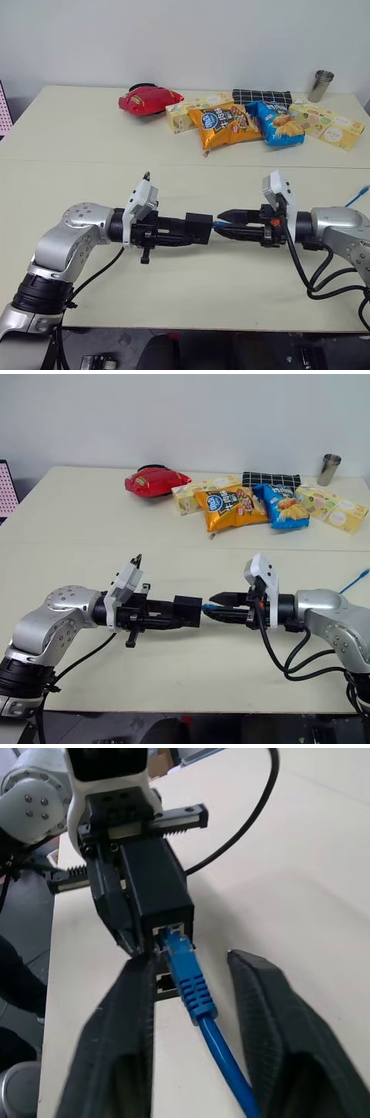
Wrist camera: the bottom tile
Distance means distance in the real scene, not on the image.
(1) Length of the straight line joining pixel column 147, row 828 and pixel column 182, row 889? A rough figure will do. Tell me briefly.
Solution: Best guess: 6 cm.
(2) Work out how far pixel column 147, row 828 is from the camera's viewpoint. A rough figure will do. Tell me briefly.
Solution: It's about 16 cm away.
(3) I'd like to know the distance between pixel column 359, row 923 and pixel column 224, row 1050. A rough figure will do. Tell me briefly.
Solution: I'd say 20 cm.
